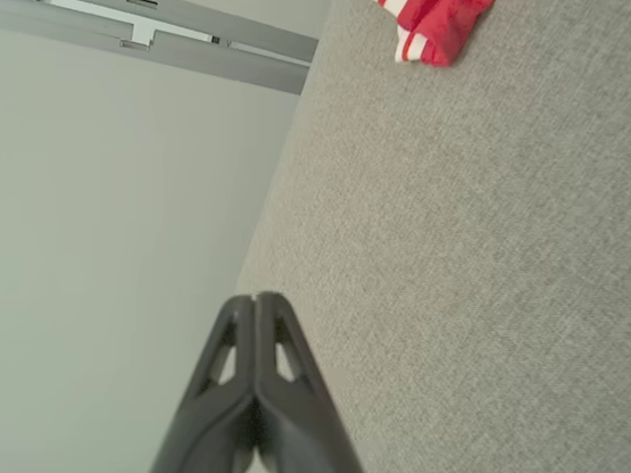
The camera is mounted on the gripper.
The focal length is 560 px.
Input: Is the surface at x=534, y=379 further away from the camera than the surface at x=7, y=324?
Output: nope
Input: Estimate depth: the surface at x=156, y=113.
Output: I'd estimate 723 millimetres.
Input: Checking: how far is the surface at x=54, y=425 from my camera right now?
Output: Depth: 972 millimetres.
Input: Could you estimate how far the surface at x=232, y=231 is from the camera?
Output: It's about 848 millimetres away.
Input: Range to the surface at x=537, y=430?
Output: Approximately 184 millimetres.
Input: How far away from the viewer does the surface at x=551, y=91 sit?
Output: It's roughly 199 millimetres from the lens.
